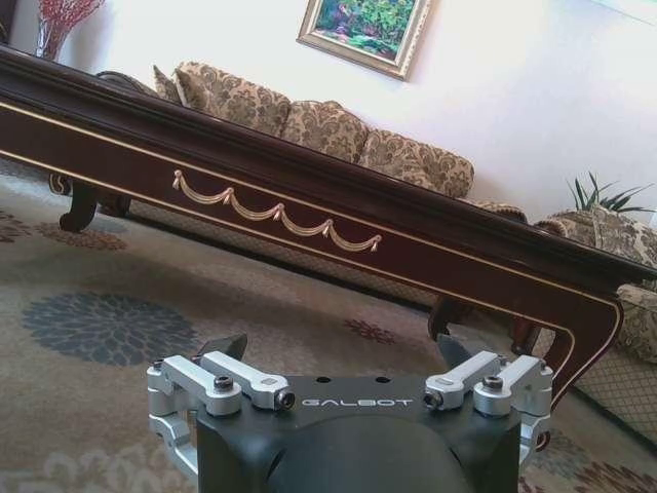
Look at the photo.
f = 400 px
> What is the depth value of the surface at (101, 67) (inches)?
Depth: 104.3 in.
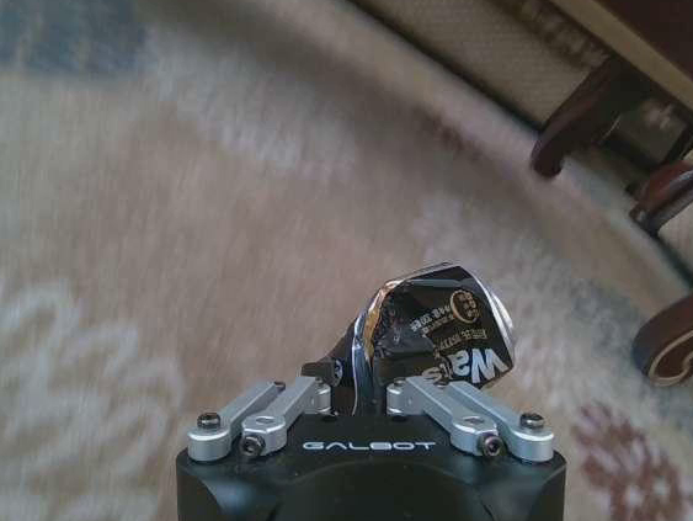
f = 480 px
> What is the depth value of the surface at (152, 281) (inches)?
Depth: 14.1 in.
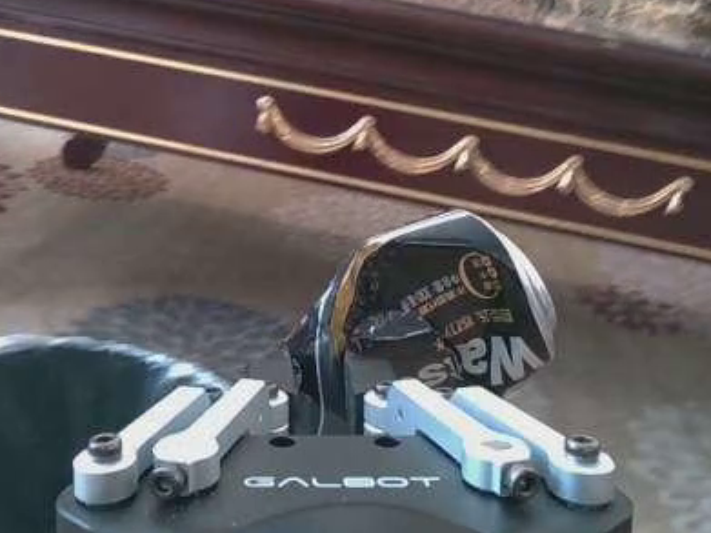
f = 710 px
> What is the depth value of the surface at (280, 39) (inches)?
Depth: 28.3 in.
